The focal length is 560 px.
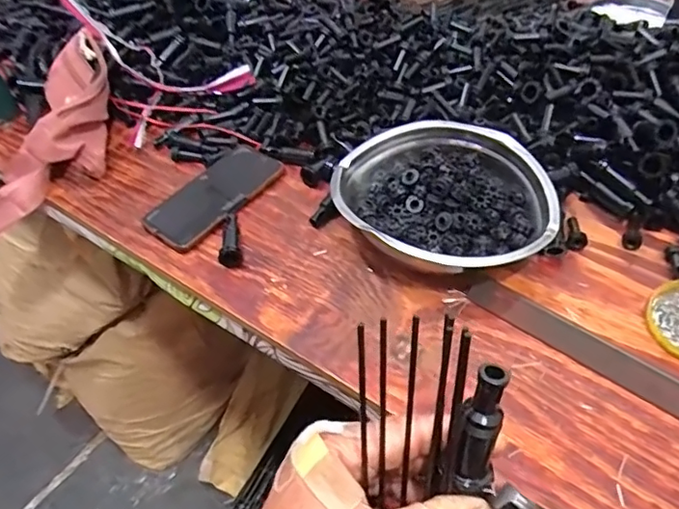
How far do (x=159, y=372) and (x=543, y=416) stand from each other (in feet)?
2.741

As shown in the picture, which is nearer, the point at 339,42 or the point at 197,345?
the point at 339,42

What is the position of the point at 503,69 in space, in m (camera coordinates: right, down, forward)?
(0.198, -0.222, 0.673)

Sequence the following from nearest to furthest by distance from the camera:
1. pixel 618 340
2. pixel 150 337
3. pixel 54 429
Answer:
pixel 618 340
pixel 150 337
pixel 54 429

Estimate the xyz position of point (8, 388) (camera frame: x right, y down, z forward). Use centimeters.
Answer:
(-80.8, 32.8, 136.2)

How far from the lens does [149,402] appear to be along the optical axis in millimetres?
1145

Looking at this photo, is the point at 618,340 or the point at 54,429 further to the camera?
the point at 54,429

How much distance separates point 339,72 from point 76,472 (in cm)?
107.6

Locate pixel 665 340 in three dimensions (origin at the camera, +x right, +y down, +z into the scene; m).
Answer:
(0.282, 0.075, 0.482)

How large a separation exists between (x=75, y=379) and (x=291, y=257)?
0.754 m

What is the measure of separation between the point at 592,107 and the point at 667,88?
0.269ft

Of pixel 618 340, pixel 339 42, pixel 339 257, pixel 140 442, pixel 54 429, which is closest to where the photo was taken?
pixel 618 340

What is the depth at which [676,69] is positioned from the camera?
1.997 ft

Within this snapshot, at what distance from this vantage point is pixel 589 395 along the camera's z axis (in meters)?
0.459

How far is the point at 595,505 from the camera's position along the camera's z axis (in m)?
0.399

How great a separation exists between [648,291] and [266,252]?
1.233 ft

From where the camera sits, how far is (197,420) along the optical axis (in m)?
1.225

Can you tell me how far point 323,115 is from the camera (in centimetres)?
68.2

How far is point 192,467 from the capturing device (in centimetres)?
124.0

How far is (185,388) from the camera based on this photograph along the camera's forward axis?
115.7 centimetres

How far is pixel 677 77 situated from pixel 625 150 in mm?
124

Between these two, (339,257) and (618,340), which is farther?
(339,257)

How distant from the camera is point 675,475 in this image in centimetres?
40.9
